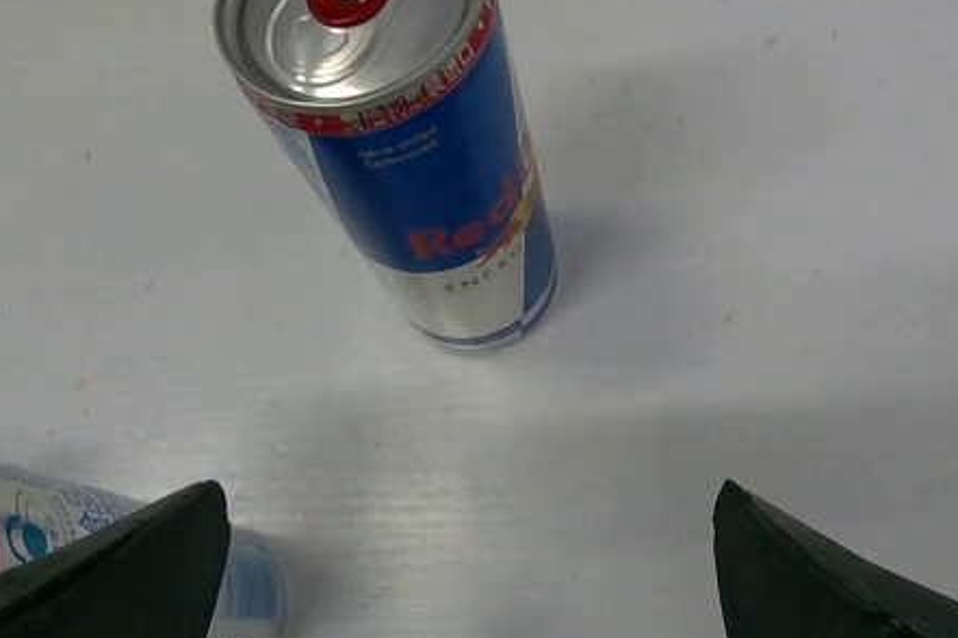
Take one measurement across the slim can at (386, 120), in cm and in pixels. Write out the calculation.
Physical span ≈ 4.8 cm
Endpoints: (283, 144), (516, 91)
Apparent span = √((516 − 283)² + (144 − 91)²) = 239 px
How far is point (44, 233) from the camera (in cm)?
31.6
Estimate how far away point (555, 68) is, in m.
0.297
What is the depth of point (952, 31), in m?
0.276
